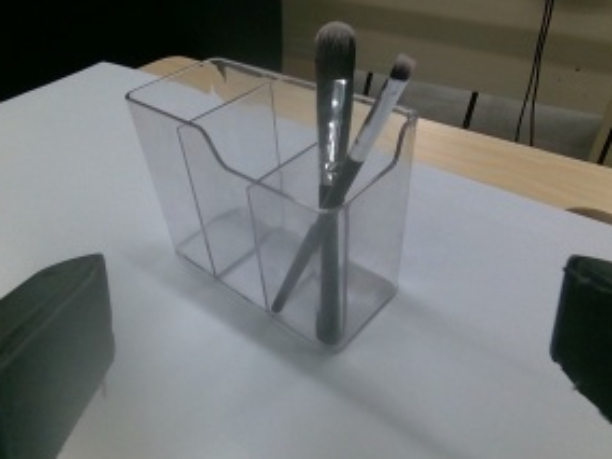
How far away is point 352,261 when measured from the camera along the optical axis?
0.636ft

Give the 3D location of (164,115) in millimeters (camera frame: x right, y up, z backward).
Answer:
(-62, 50, -203)

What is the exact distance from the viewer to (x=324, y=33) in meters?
0.204

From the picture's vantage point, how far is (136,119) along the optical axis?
22.4 cm

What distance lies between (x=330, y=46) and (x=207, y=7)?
3.351 ft

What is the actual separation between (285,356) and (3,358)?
17.3cm

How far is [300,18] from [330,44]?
5.054 feet

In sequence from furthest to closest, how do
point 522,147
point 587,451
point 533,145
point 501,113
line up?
1. point 501,113
2. point 533,145
3. point 522,147
4. point 587,451

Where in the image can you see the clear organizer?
[263, 197]

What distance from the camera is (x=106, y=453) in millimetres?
189

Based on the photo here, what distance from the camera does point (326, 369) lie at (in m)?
0.215

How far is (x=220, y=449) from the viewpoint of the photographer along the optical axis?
0.188 m

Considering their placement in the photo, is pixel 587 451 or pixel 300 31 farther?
pixel 300 31

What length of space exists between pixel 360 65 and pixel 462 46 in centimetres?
34.5

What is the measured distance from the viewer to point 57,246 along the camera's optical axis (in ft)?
0.969

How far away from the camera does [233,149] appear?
23.5 centimetres

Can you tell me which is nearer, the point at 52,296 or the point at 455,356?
the point at 52,296

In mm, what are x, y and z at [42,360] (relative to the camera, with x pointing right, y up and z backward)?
(-38, -19, -64)
